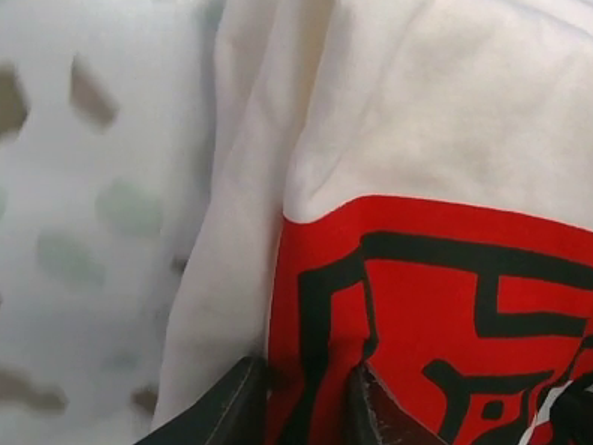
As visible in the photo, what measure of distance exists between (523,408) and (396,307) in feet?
0.213

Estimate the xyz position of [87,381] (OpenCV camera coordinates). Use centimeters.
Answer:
(-5.0, 3.8, 14.0)

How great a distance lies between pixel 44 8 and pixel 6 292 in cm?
5.8

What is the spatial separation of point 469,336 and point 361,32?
8.5 cm

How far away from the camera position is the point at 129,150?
13.0 centimetres

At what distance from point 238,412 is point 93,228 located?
54mm

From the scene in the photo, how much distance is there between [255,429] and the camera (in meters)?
0.123

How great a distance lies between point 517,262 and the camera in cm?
15.4

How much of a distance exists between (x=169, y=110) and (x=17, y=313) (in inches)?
2.19

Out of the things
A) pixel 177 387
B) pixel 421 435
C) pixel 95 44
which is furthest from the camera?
pixel 177 387

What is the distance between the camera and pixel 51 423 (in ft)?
0.457

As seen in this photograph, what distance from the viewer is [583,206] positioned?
152 millimetres

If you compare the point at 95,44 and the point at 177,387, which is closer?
the point at 95,44

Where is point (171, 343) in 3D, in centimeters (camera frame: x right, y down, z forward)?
(-3.0, 2.9, 14.0)

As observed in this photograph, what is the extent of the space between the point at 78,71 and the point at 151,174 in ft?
0.083

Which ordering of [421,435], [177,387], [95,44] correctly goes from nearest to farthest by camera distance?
[421,435]
[95,44]
[177,387]

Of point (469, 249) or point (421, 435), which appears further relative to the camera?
point (469, 249)

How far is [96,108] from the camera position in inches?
4.94

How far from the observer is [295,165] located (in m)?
0.128

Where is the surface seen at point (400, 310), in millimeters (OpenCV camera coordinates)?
(27, 23, 149)

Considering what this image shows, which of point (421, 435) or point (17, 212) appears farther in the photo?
point (17, 212)

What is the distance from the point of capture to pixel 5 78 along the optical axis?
118 millimetres

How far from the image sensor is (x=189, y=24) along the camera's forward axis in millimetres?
128
